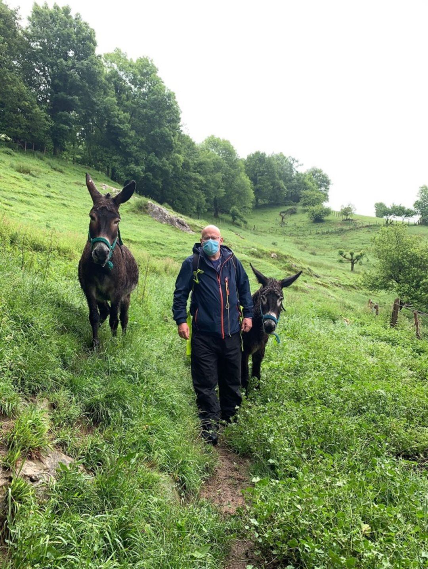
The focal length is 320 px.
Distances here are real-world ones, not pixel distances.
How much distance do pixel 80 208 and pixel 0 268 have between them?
17399mm

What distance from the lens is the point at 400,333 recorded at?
1205 cm

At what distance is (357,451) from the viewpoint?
11.5ft

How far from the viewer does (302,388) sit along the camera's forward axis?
5184mm

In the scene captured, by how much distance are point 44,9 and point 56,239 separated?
46.4 m

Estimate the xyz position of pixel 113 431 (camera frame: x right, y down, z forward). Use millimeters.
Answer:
(-960, 1412, 3086)

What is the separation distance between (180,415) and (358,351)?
231 inches

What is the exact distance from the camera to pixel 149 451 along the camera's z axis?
3.13m

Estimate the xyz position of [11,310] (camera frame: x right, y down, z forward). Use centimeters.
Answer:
(-243, 31, 386)

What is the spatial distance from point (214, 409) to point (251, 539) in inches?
74.1

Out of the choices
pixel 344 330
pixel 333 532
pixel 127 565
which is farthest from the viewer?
pixel 344 330

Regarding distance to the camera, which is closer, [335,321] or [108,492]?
[108,492]

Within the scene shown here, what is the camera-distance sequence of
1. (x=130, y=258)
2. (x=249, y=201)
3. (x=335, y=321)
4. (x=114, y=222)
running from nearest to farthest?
(x=114, y=222)
(x=130, y=258)
(x=335, y=321)
(x=249, y=201)

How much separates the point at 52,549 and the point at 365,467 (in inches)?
121

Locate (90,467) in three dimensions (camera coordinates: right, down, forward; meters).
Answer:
(-1.03, 1.53, 2.69)

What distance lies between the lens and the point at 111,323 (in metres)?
5.54

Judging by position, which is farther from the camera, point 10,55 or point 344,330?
point 10,55

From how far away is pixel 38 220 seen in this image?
14945mm

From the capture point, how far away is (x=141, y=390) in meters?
3.95

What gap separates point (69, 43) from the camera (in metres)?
40.5

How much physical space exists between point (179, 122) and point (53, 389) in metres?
53.2

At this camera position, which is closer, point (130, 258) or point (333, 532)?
point (333, 532)

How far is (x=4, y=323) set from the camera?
11.5ft
